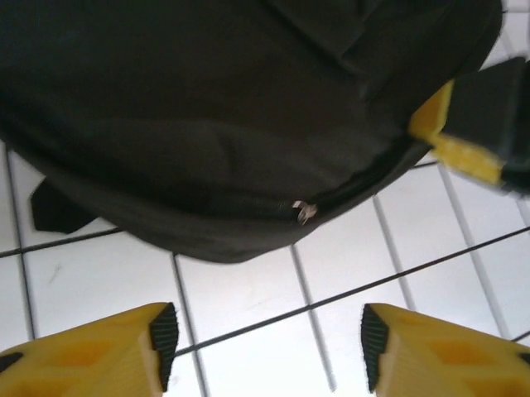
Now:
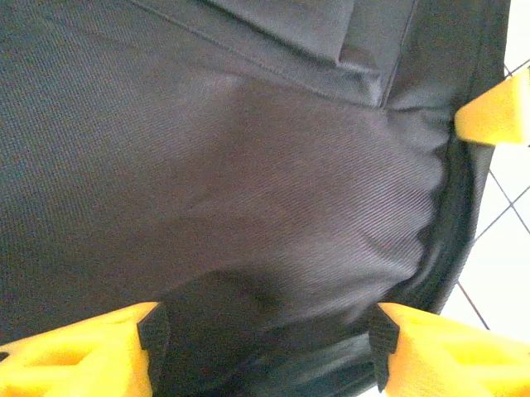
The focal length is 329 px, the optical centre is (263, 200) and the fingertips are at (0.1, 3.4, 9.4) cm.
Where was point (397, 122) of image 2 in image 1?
[373, 114]
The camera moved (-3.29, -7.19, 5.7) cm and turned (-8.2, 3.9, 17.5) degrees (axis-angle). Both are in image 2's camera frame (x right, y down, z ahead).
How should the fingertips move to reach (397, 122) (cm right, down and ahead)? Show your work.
Match in image 1: (373, 114)
Lens distortion: small
Without the rotation = (373, 114) rotated by (8.2, -3.9, -17.5) degrees = (315, 37)
Parallax in y = 37 - 122 = -85 px
Pixels from centre = 37 - 200 = -163 px
Depth = (focal length · move down - pixels from centre · move ahead) / parallax = (329 · (-7.19) - (-163) · 5.7) / (-85) = (-2365.51 - (-929.1)) / (-85) = -1436.41 / (-85) = 16.9 cm
Right of the camera = (x - centre x) · depth / focal length = (397 - 263) · 16.9 / 329 = 6.9 cm
Down from the camera = (y - centre y) · depth / focal length = (122 - 200) · 16.9 / 329 = -4.0 cm
From the fingertips = (right, down, depth) - fingertips = (6.9, -4.0, 16.9) - (0.1, 3.4, 9.4) = (6.8, -7.4, 7.5) cm
Between the fingers? no
